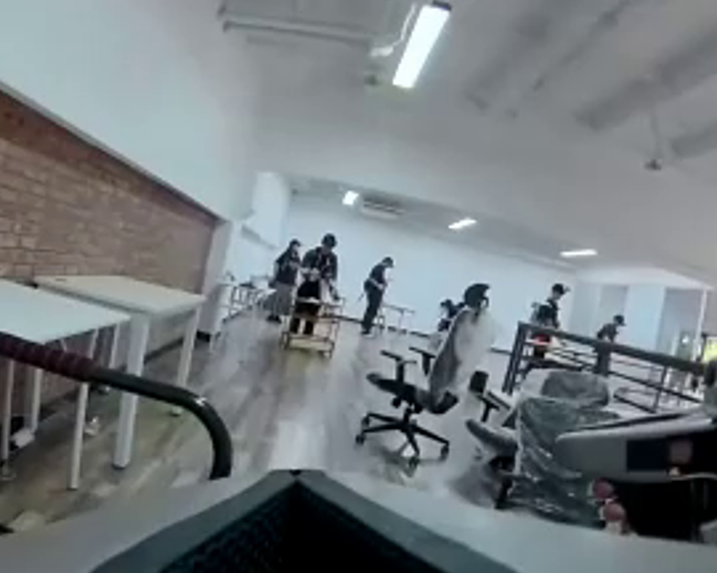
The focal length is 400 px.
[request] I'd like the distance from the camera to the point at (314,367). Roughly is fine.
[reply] around 167 in
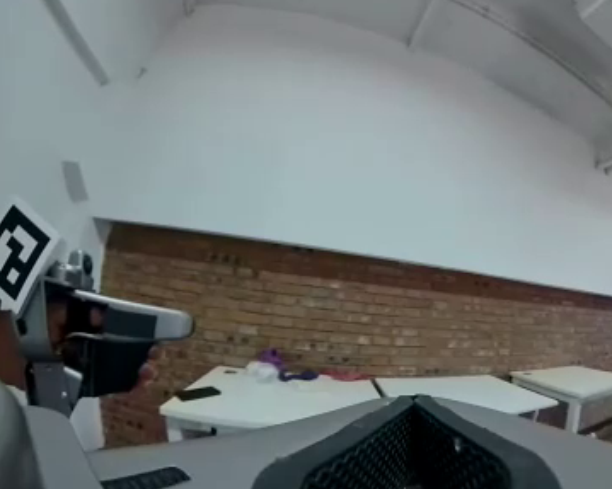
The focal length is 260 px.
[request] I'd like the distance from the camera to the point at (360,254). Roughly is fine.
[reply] around 52 in
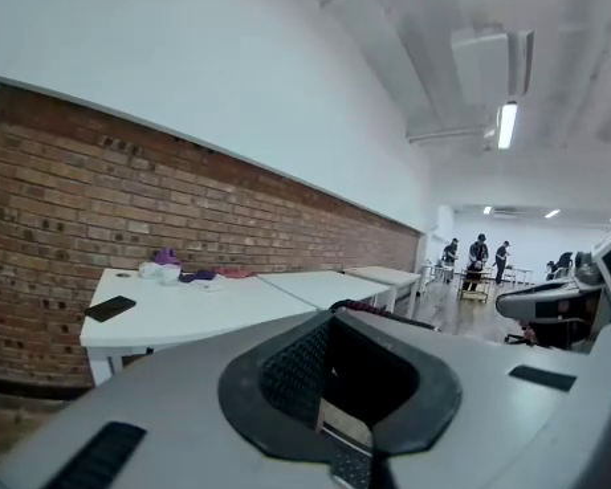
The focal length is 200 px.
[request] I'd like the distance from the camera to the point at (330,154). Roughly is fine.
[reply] around 57 in
